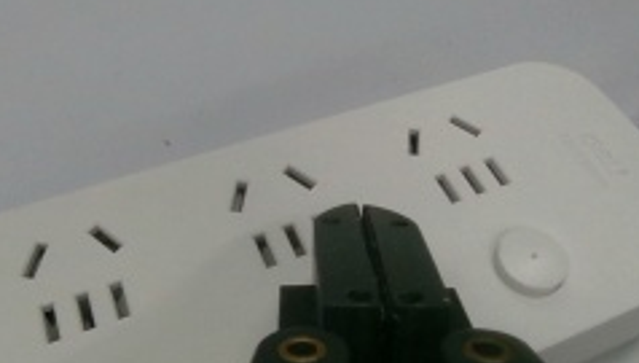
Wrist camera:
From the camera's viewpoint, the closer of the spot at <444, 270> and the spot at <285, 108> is the spot at <444, 270>.
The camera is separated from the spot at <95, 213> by 12 cm.
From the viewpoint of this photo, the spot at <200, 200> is 12 cm away.
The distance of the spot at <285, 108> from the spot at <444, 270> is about 9 cm.
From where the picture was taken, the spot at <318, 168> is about 13 cm away.
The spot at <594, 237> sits 12 cm from the camera.
